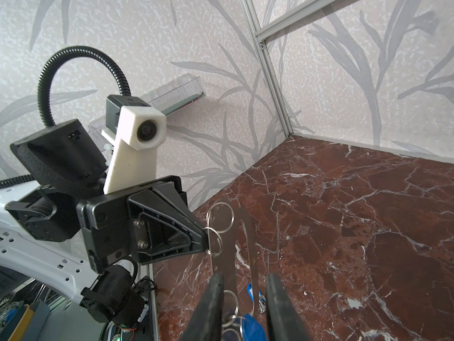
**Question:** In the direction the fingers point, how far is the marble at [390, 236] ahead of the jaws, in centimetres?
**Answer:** 20.8 cm

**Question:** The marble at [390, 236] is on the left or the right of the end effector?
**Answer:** right

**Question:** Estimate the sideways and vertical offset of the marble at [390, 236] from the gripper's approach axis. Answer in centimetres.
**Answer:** right 28.4 cm; down 17.7 cm

